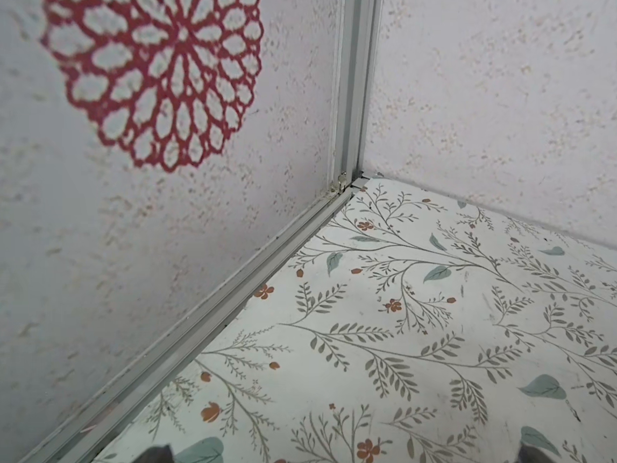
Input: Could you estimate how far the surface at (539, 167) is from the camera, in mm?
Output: 395 millimeters
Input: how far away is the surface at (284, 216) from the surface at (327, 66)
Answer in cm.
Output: 16.7 centimeters
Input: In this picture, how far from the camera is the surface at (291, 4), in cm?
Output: 34.4 centimeters
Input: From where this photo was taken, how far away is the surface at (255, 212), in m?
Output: 0.388 meters
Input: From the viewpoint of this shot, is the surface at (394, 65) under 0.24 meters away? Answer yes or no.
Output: No
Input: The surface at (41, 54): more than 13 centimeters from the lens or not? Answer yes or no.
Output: Yes
